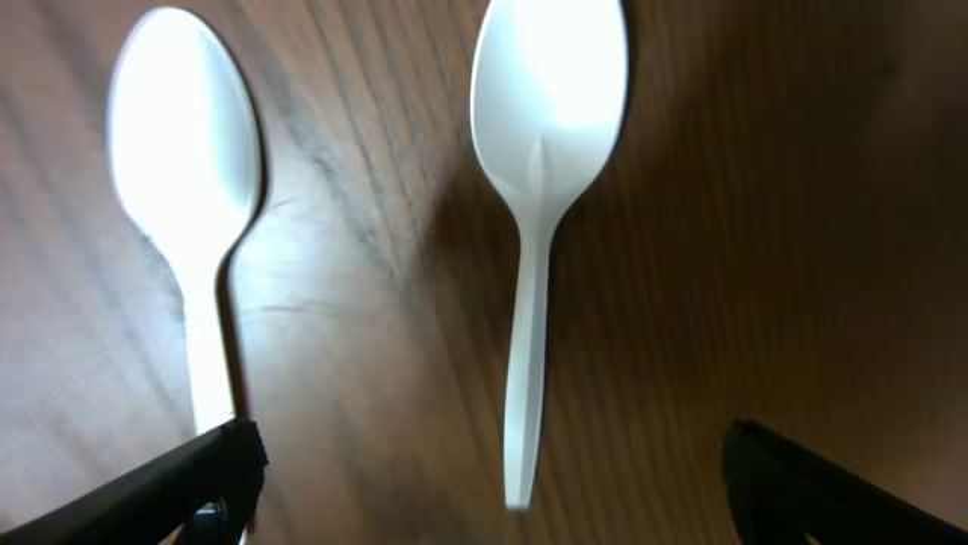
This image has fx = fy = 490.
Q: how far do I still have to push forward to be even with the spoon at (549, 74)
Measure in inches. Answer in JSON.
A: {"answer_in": 2.3}
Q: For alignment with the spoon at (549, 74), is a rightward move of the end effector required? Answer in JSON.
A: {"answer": true}
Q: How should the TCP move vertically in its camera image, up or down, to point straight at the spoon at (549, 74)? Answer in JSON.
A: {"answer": "up"}
